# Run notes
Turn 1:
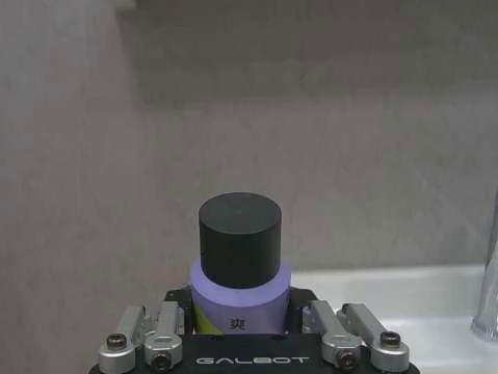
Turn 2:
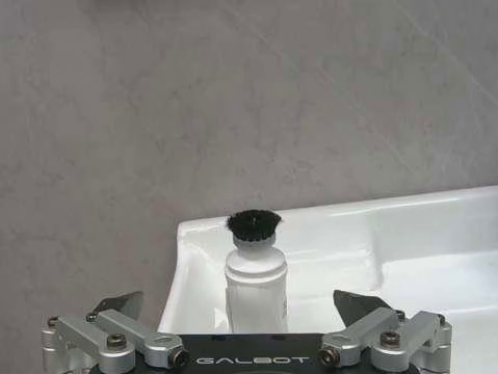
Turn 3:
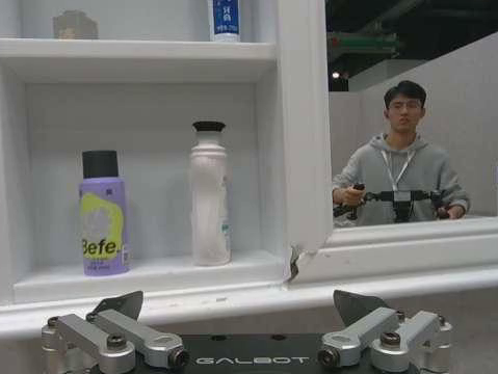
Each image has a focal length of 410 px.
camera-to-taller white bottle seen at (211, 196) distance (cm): 39.6
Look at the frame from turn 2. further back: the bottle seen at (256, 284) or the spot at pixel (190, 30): spot at pixel (190, 30)
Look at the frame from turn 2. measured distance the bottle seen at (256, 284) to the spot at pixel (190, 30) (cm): 28.9
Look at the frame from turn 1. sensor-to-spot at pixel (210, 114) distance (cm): 54.6
